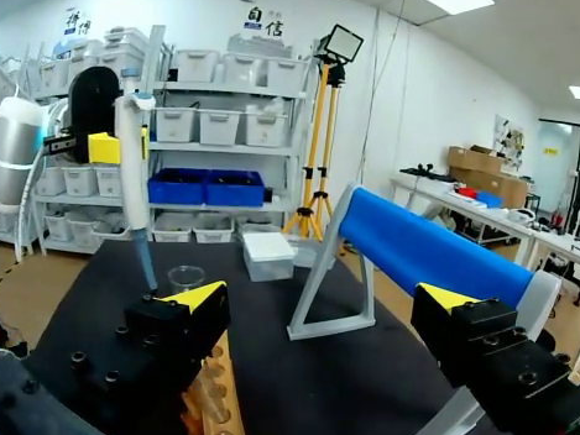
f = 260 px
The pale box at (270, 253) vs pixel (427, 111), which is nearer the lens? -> pale box at (270, 253)
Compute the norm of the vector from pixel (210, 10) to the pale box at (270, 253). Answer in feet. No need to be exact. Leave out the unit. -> 8
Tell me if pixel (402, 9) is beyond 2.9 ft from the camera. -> Yes.
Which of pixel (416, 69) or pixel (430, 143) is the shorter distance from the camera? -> pixel (416, 69)
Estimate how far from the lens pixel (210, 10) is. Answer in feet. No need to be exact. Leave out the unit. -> 6
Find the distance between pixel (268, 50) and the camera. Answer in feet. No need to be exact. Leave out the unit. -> 7
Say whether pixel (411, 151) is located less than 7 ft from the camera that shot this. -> No.
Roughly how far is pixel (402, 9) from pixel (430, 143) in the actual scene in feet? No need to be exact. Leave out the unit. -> 5
